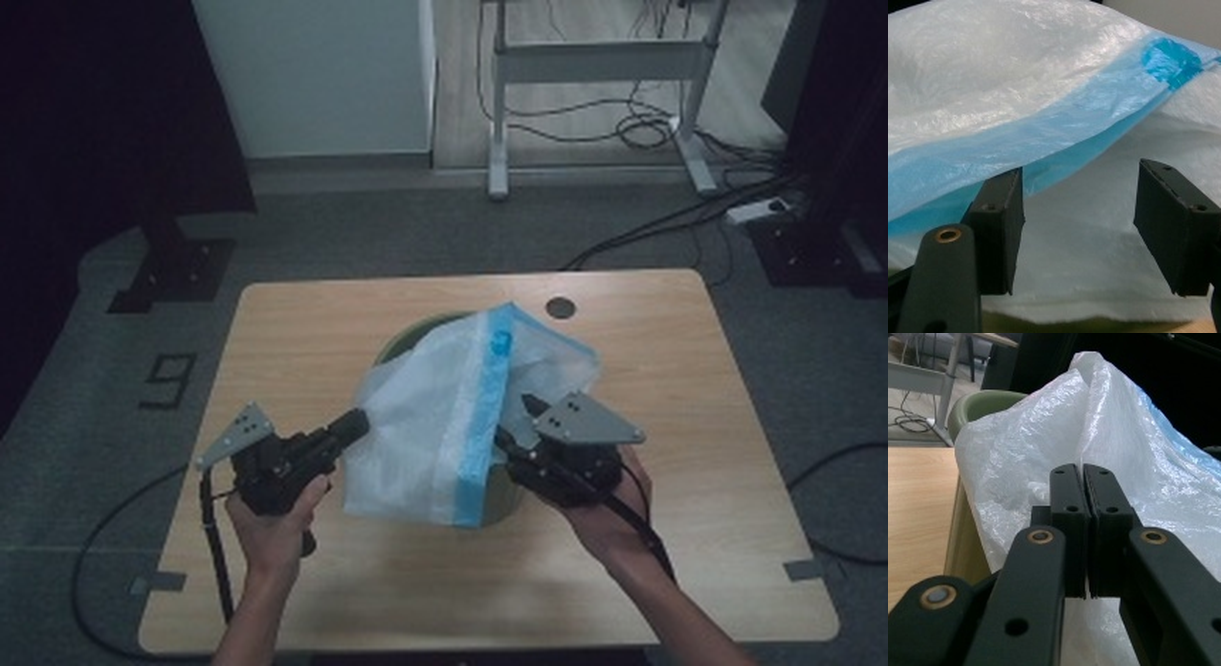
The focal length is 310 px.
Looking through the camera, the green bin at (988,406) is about twenty-two centimetres away.
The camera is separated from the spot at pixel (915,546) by thirty-four centimetres.
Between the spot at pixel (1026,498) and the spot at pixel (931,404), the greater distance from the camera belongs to the spot at pixel (931,404).
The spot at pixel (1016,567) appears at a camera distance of seven centimetres.
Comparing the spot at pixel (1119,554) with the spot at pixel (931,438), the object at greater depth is the spot at pixel (931,438).
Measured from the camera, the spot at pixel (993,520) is twelve centimetres away.
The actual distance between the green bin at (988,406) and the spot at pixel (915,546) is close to twenty centimetres.
